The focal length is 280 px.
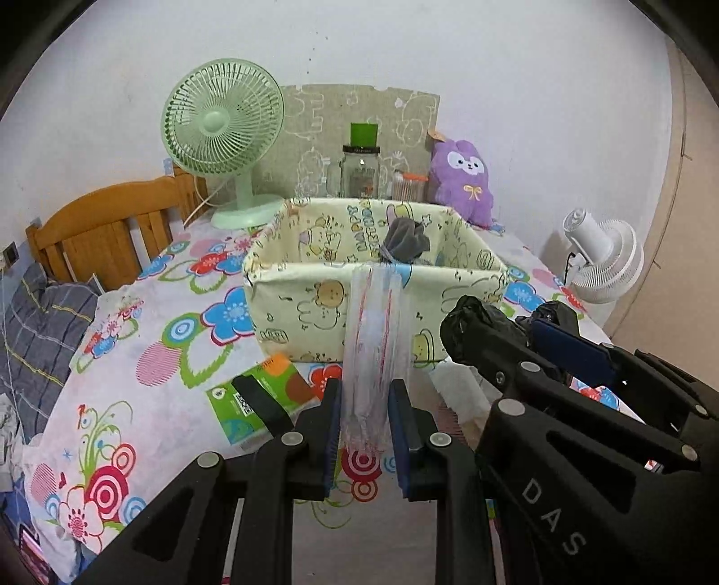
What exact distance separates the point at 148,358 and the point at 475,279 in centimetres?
31.3

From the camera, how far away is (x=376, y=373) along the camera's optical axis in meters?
0.121

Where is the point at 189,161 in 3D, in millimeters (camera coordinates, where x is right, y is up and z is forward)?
(-292, 259, 348)

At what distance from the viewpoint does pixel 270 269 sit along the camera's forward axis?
0.171 meters

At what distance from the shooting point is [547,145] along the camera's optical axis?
1.781 ft

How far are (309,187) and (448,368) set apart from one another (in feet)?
1.839

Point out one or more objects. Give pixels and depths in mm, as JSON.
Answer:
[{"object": "cartoon-print fabric bin", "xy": [315, 311], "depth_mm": 194}, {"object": "flowered tablecloth", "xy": [135, 360], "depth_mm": 218}]

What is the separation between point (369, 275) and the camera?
0.504 ft

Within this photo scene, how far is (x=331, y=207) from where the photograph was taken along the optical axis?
0.955ft

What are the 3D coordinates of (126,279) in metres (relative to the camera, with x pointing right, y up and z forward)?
(-0.782, 0.116, 0.663)

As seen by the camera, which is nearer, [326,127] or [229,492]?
[229,492]

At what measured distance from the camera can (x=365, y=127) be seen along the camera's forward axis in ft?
1.400

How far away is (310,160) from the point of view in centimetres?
57.1

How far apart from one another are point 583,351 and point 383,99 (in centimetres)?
64.0

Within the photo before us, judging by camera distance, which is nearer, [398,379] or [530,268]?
[398,379]

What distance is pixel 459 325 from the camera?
0.127 m

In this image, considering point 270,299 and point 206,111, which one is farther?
point 206,111

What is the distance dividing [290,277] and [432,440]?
0.437ft
